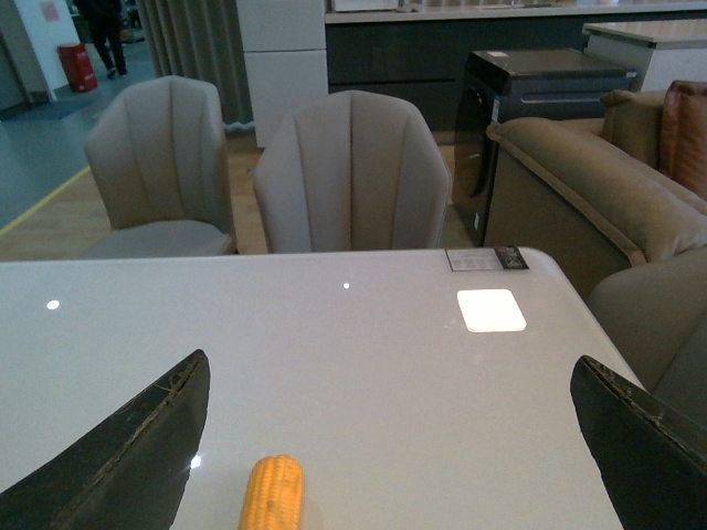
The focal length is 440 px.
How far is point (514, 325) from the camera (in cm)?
65.7
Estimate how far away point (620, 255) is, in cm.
103.7
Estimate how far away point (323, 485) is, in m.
0.434
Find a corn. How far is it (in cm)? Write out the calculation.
Position in the image: (273, 493)
Edge pixels: (245, 492), (304, 492)
Size in pixels = 304 - 245 = 59 px
Real size ≈ 5.1 cm
Depth = focal length * real size / size in pixels = 440 * 5.1 / 59 = 38.0 cm
